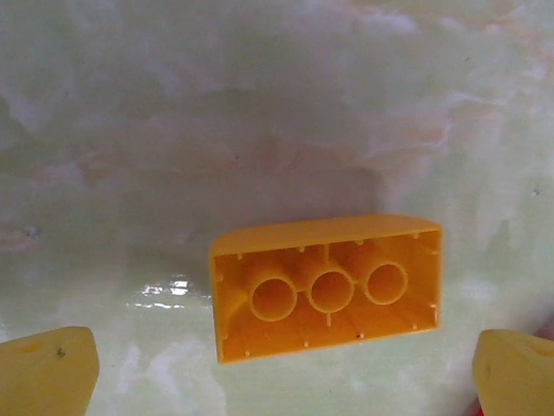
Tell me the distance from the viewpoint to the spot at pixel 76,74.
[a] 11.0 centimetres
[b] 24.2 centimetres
[a]
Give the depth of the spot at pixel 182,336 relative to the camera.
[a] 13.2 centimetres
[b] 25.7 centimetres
[a]
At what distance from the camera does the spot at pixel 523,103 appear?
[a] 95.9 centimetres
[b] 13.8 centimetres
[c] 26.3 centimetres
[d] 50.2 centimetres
[b]
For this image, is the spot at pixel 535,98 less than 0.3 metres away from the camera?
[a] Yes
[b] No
[a]
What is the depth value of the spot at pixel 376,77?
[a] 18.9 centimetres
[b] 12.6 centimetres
[b]
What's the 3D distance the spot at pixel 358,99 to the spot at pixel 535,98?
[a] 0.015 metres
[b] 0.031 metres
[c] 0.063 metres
[c]
